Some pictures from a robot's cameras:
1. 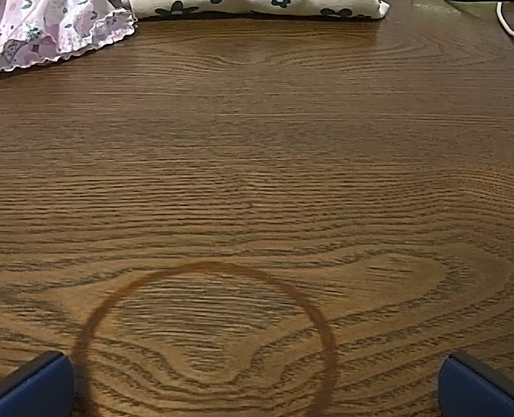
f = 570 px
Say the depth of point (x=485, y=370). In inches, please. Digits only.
4.9
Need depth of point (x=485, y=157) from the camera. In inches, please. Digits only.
10.1
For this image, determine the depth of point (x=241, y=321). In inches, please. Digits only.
7.0
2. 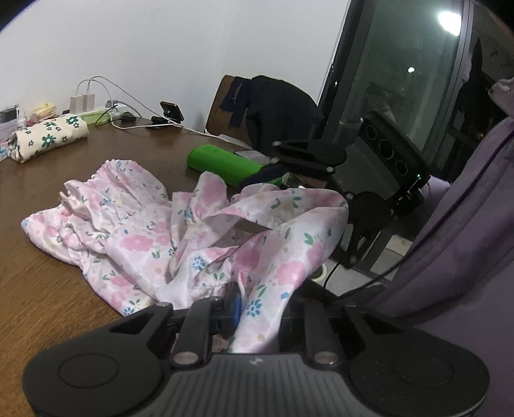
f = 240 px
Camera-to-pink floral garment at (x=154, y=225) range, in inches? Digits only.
8.4
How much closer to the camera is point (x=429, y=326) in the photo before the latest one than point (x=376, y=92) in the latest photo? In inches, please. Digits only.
32.9
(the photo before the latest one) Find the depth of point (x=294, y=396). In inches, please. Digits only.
6.1
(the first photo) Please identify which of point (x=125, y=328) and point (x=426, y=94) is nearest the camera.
point (x=125, y=328)
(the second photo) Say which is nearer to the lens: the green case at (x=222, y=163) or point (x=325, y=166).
point (x=325, y=166)
